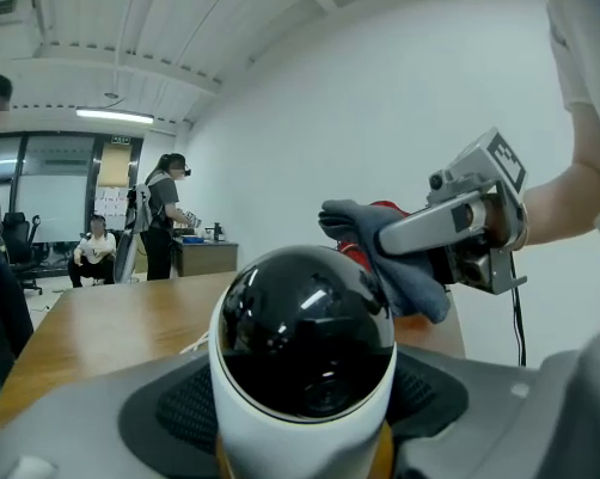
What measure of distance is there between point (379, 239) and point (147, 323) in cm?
31.0

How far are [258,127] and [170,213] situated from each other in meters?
1.03

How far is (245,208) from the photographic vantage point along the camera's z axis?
4.930ft

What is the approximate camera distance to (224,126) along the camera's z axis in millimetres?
1862

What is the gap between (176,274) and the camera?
137.4 cm

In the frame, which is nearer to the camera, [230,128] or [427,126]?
[427,126]

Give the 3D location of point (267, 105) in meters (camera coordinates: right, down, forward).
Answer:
(-0.269, -1.156, 1.374)

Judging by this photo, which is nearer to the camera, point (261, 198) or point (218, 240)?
point (261, 198)

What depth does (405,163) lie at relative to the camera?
74.3cm

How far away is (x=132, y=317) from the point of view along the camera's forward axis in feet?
0.64

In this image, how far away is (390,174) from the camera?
78.9 centimetres

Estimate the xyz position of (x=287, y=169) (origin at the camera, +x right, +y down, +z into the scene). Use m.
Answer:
(-0.083, -0.484, 1.207)

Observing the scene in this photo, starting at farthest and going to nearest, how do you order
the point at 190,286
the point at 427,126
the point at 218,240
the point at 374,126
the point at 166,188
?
the point at 218,240 > the point at 166,188 > the point at 374,126 > the point at 427,126 > the point at 190,286

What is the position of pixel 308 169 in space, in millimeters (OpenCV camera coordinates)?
(56, -436, 1092)

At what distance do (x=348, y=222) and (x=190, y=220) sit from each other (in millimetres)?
1683

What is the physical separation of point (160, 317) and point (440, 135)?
43.09 inches

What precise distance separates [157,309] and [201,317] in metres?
0.08

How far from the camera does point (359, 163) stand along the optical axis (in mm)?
889

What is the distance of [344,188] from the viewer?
3.081ft

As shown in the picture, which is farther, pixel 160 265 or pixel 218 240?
pixel 218 240

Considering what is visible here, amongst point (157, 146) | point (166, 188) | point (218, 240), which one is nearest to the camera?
point (166, 188)

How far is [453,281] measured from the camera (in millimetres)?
170

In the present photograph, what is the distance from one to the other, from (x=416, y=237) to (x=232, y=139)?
2053 millimetres
